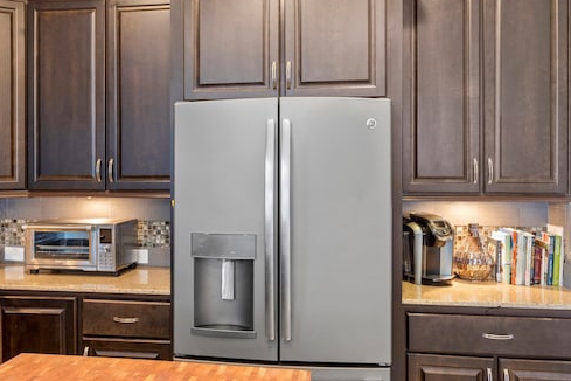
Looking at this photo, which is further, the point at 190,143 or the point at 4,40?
the point at 4,40

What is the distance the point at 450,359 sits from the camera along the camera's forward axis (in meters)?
2.41

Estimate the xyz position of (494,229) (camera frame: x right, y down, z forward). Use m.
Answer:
(1.12, 0.21, 3.01)

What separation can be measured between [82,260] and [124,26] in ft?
4.12

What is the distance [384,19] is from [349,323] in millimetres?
1301

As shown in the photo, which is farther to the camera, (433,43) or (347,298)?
(433,43)

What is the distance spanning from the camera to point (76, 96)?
287 centimetres

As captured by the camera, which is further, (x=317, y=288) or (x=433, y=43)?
(x=433, y=43)

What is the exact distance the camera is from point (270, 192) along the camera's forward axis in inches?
88.1

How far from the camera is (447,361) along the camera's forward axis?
2.41 meters

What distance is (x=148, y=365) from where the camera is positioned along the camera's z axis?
4.86 ft

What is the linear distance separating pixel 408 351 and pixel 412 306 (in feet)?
0.64

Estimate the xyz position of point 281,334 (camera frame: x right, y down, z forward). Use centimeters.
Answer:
(-2, 60, 228)

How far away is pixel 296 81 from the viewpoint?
2.44 meters

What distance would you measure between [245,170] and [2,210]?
6.20ft

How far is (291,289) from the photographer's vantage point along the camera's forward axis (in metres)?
2.28

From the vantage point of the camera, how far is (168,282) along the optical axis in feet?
9.01

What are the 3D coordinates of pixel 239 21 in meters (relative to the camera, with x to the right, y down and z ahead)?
(-0.21, -0.76, 2.46)

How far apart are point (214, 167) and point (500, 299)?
1366mm

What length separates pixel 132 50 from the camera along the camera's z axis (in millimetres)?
2851

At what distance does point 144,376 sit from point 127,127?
174cm
